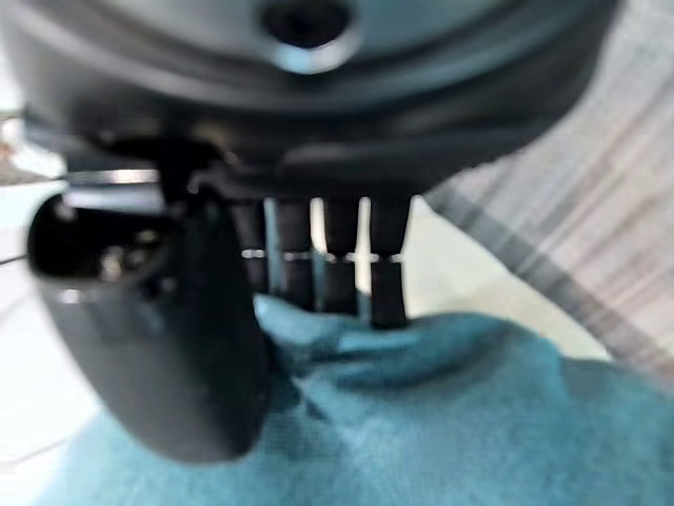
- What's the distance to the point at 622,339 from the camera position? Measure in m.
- About 0.513 m.
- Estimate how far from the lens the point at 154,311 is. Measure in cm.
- 6.1 cm from the camera.
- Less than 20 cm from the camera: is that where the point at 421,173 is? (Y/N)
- Y
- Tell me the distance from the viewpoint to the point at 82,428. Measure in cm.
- Somewhere near 10.3 cm.
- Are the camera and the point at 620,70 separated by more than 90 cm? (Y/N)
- N
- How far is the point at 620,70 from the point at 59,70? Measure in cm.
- ~73.1 cm
